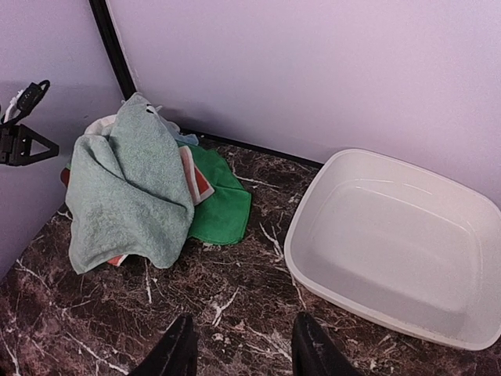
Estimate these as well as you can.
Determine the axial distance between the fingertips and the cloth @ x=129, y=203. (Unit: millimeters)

Approx. 241 millimeters.

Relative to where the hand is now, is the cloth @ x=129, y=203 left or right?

Going by the photo, left.

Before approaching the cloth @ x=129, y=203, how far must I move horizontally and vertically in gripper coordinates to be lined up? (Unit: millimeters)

It's 157 millimeters to the left and 80 millimeters down.

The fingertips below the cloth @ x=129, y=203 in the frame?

Yes.

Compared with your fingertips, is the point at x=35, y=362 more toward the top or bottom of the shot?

The point at x=35, y=362 is nearer the bottom of the shot than the fingertips.

